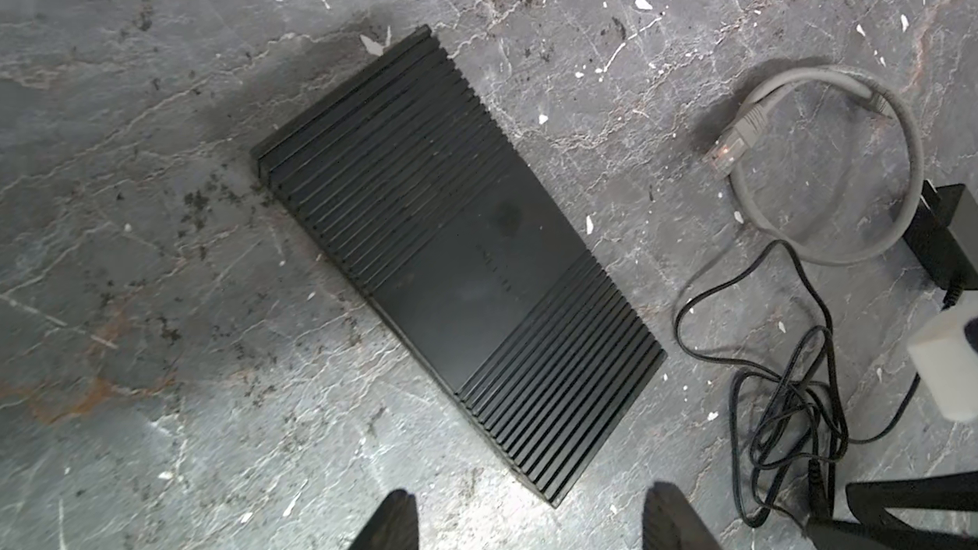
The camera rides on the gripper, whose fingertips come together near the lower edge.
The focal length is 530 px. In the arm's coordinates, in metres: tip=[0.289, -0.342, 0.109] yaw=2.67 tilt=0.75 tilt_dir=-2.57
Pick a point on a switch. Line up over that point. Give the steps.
Switch: pixel (457, 266)
Going straight down, the gripper lands at: (526, 527)
Offset right in the picture ≈ 0.009 m, after correcting for the viewing angle (in raw pixels, the point is left of the landing spot)
Offset up in the picture ≈ 0.049 m
Picture right, in the arm's axes = (cos(yaw), sin(yaw)) = (cos(2.67), sin(2.67)) = (-0.891, 0.454)
Picture up, in the arm's axes = (-sin(yaw), cos(yaw)) = (-0.454, -0.891)
Move = offset right × picture right + offset up × picture up = 0.009 × (-0.891, 0.454) + 0.049 × (-0.454, -0.891) = (-0.030, -0.040) m
Target = tip + move = (0.289, -0.342) + (-0.030, -0.040) = (0.259, -0.382) m
Distance to move = √((-0.030)² + (-0.040)²) = 0.050 m
Lined up before moving (within 0.02 m)? 0.050 ≥ 0.02, so no
